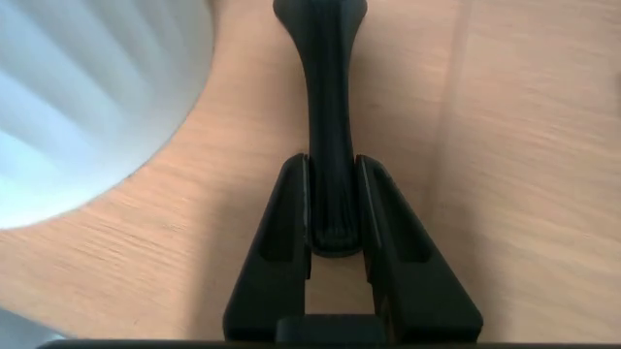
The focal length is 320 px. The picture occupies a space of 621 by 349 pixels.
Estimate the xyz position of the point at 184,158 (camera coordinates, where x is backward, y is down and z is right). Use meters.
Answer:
(-0.152, -0.009, -0.060)

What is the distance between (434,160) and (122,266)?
14.8cm

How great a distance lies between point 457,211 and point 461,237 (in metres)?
0.012

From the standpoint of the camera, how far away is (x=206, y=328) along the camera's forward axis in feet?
0.413

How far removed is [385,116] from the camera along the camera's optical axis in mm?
161

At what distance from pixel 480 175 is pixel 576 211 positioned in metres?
0.040

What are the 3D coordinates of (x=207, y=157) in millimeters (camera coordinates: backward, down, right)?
(-152, -9, -49)

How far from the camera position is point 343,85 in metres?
0.143

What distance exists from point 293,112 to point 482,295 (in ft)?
0.374

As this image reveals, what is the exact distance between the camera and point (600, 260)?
0.127m

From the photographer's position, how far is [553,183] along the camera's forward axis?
14.3 centimetres

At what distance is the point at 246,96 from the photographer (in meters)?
0.160

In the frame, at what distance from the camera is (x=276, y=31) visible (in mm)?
170

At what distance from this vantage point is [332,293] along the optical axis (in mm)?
131

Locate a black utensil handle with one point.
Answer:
(325, 87)
